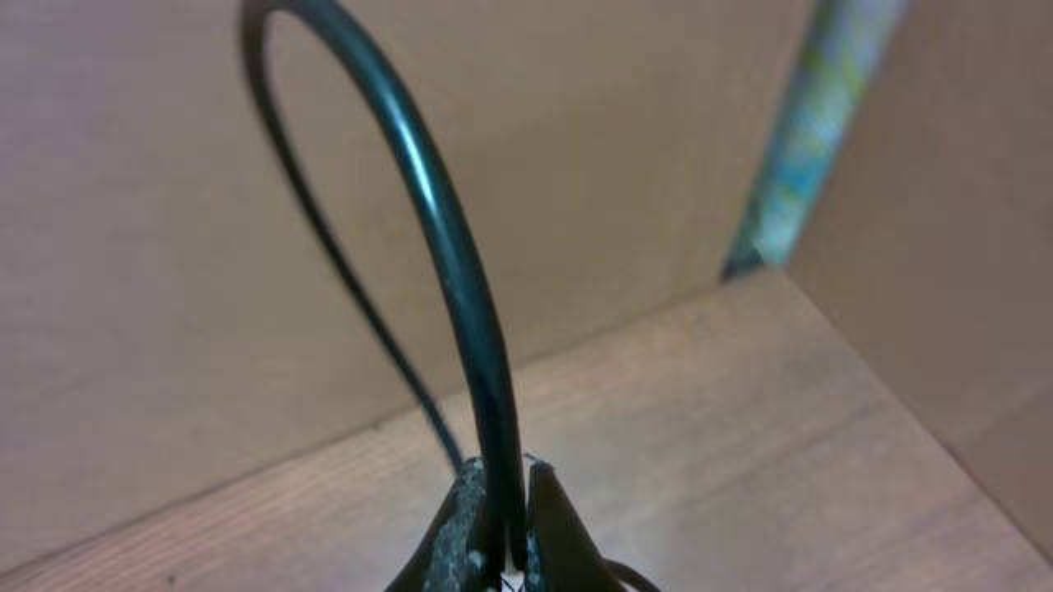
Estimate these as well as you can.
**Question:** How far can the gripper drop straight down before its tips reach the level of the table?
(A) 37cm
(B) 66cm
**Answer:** A

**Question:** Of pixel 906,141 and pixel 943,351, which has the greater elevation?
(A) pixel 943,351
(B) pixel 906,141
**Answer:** B

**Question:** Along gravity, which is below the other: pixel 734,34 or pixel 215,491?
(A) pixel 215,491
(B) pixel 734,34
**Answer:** A

